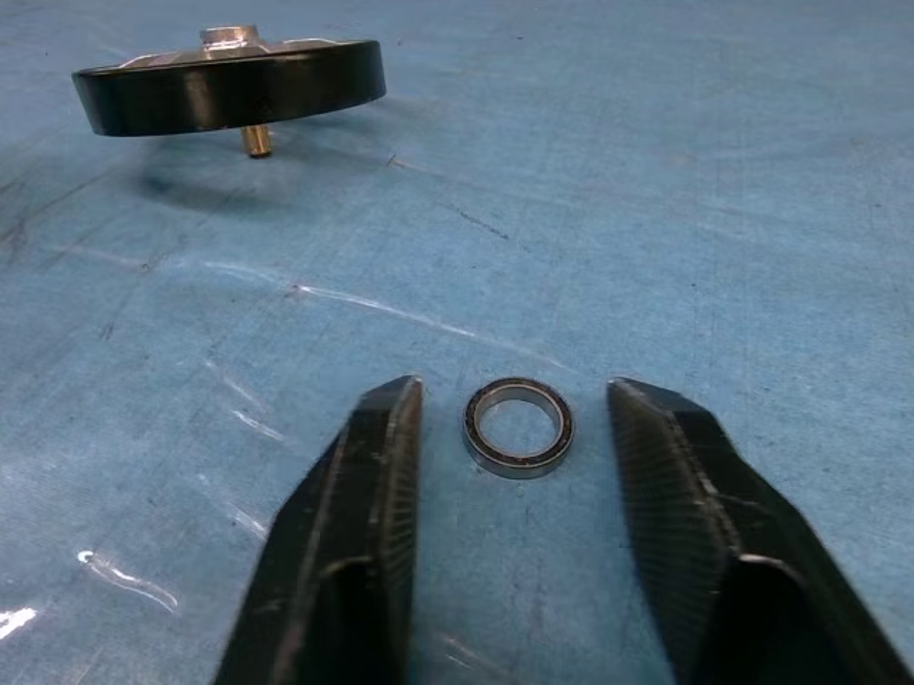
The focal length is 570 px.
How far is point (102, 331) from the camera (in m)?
0.126
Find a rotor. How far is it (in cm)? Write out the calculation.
Pixel: (230, 84)
Endpoints: (75, 71), (361, 104)
Apparent size = √((361 − 75)² + (104 − 71)²) = 288 px
Real size ≈ 7.4 cm
Distance = focal length × real size ÷ apparent size = 570 × 7.4 ÷ 288 = 14.6 cm
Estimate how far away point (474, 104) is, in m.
0.206
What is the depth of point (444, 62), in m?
0.235
